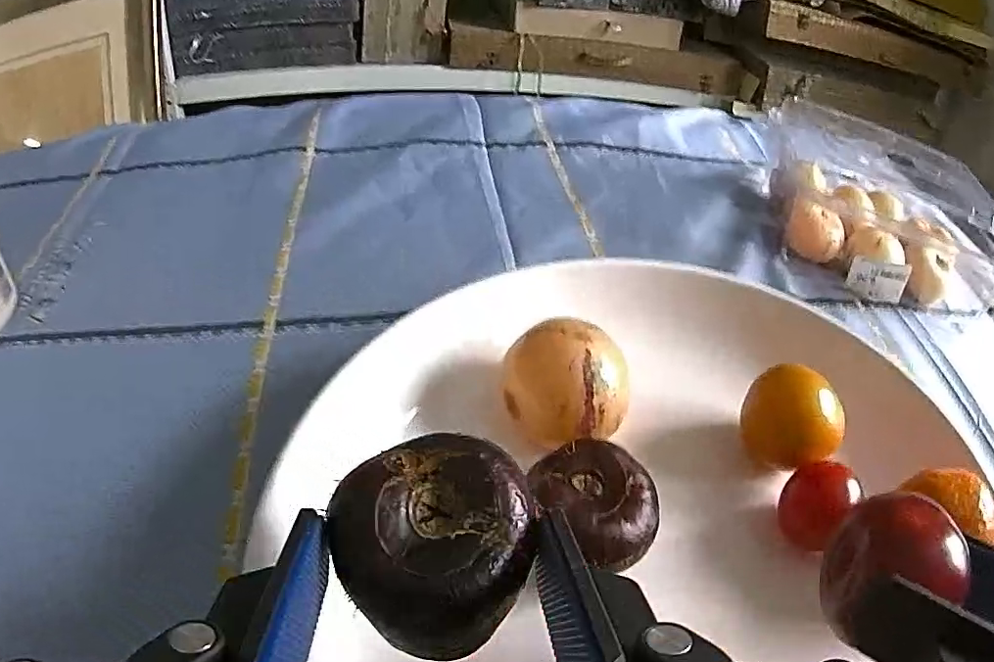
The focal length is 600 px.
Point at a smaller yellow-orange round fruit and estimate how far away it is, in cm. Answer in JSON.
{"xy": [791, 414], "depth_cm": 17.4}
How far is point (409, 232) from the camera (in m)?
0.305
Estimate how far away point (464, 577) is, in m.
0.107
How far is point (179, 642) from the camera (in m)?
0.075
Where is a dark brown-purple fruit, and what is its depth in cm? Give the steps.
Location: (427, 525)
Opposite edges: (339, 581), (530, 517)
Apparent span = sqrt((530 - 339)^2 + (581 - 517)^2) = 201 px
True span: about 4.0 cm
Depth = focal length * true span / apparent span = 600 * 4.0 / 201 = 11.9 cm
